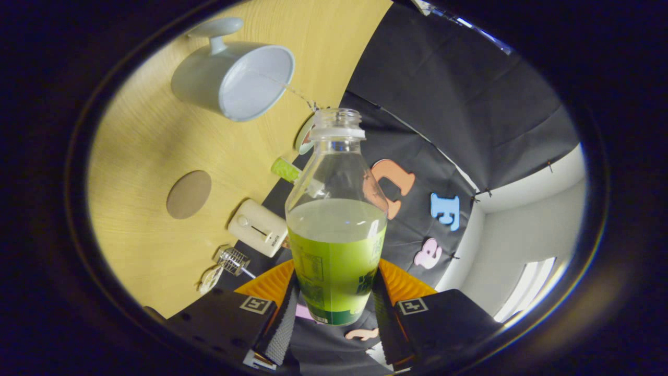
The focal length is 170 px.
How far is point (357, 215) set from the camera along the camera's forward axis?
8.0 centimetres

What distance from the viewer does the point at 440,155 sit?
1052 mm

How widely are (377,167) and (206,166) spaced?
78.1 centimetres

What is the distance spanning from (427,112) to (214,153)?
108.6cm

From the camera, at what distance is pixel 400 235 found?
2.938 feet

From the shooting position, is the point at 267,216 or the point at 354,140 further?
the point at 267,216

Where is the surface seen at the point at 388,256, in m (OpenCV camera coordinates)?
(0.280, 0.425, 0.861)

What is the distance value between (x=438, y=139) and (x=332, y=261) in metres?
1.216

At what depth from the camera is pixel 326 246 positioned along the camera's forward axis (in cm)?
7.7

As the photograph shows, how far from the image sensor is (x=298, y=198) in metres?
0.086

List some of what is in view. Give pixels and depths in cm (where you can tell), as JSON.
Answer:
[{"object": "bottle", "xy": [334, 219], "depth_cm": 7.9}, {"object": "coaster", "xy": [189, 194]}, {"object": "cup", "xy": [235, 78]}]

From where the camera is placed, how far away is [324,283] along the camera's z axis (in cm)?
8.5

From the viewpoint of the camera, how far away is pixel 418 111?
33.22 inches

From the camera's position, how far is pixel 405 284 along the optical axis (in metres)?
0.082

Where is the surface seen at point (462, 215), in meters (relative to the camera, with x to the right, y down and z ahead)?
(1.050, 0.234, 1.130)

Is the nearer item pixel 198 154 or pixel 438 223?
pixel 198 154

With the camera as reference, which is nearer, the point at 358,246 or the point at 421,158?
the point at 358,246

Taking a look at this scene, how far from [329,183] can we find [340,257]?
4.4cm
